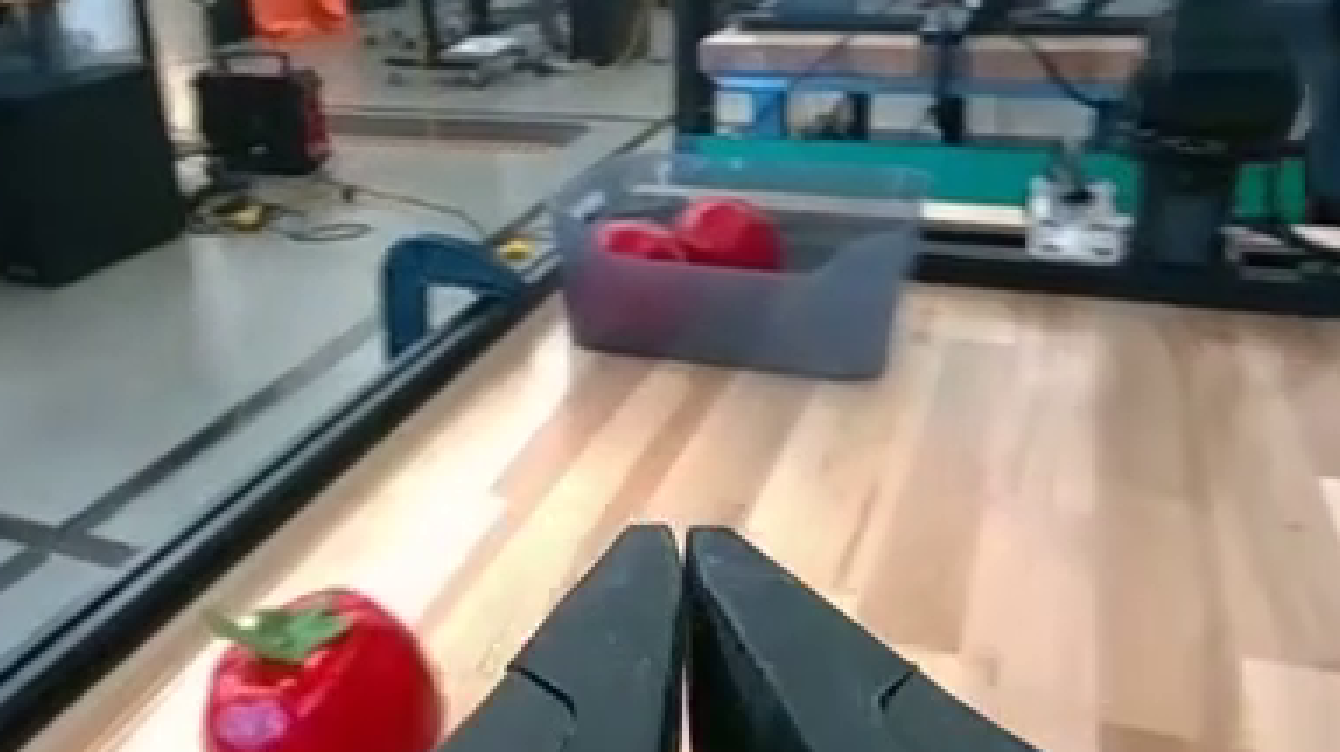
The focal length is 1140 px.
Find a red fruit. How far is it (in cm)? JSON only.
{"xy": [323, 708], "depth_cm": 29.5}
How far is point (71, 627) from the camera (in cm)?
39.4
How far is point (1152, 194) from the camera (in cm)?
66.1
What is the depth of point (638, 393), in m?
0.586
